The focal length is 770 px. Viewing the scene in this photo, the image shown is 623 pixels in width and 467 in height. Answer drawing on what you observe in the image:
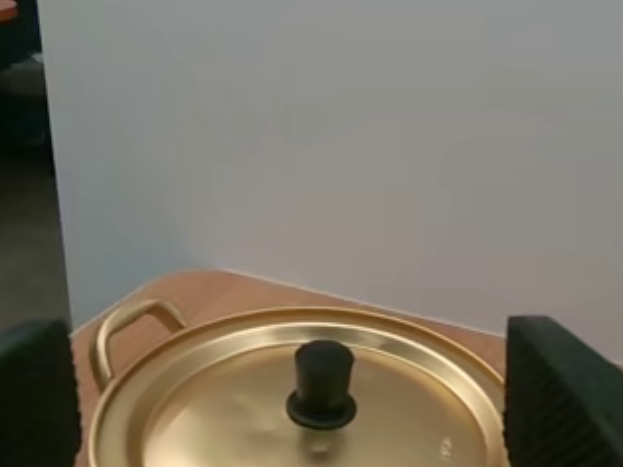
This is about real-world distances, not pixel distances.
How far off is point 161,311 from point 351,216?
0.650 feet

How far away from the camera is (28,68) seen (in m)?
2.746

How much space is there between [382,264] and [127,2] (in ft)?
0.840

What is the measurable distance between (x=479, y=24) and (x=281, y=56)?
135mm

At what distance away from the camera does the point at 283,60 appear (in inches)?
19.88

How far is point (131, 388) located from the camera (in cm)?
31.7

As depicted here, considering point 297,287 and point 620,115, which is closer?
point 620,115

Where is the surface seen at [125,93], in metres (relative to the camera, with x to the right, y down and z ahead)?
(-0.135, -0.103, 0.569)

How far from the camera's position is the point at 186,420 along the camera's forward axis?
0.307 m

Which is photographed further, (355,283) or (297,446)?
(355,283)

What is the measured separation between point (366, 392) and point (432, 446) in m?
0.037

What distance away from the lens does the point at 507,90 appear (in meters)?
0.450

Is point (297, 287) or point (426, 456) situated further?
point (297, 287)

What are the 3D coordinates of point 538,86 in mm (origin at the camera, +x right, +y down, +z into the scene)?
(135, -87, 441)

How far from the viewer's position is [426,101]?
1.556ft

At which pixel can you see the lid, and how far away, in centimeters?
(319, 456), 28.0 centimeters

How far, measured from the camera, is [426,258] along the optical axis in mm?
515

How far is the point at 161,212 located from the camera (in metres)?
0.594
